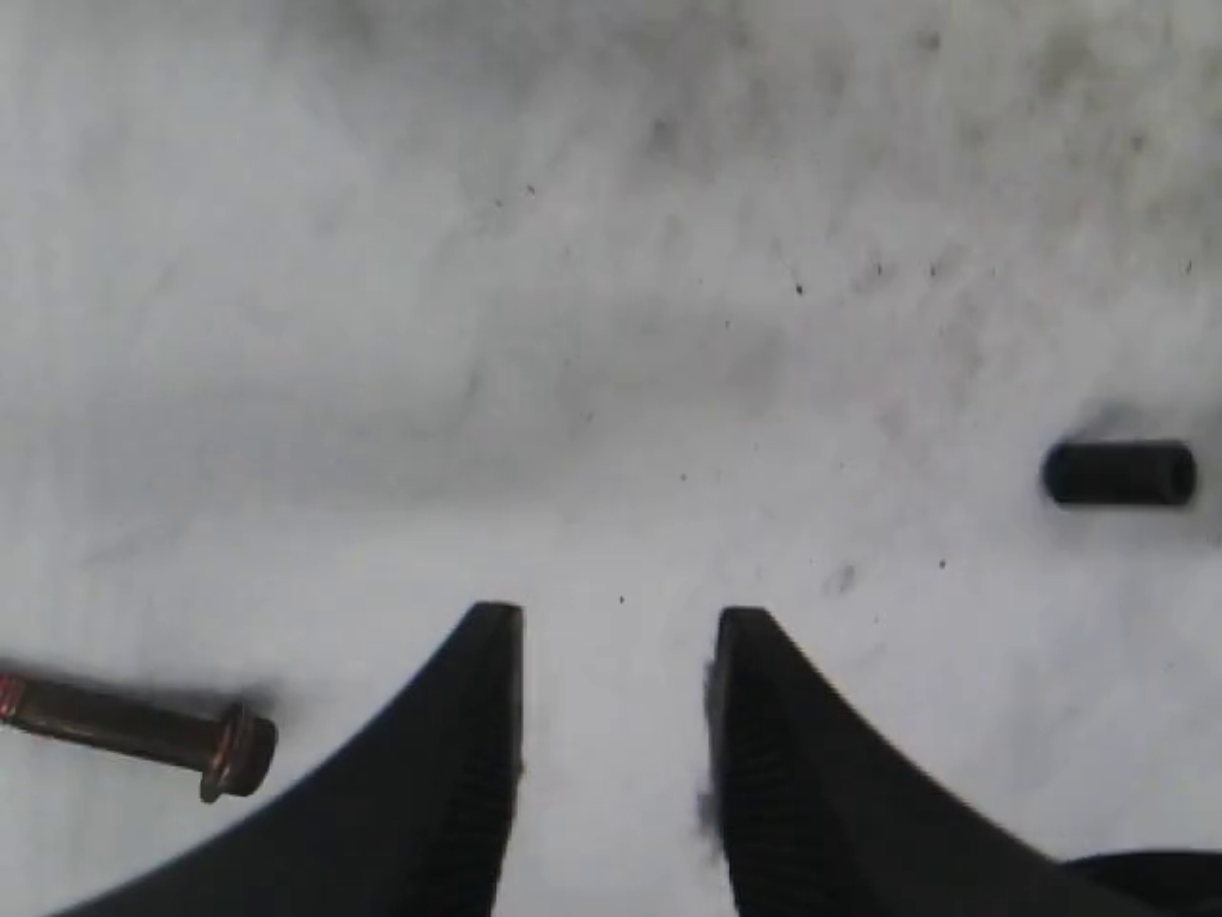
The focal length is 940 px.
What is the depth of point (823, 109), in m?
0.207
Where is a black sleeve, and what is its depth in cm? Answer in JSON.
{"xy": [1117, 472], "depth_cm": 26.2}
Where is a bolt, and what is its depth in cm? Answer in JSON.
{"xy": [134, 726], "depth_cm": 18.5}
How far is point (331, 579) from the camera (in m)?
0.200
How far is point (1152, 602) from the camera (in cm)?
31.9
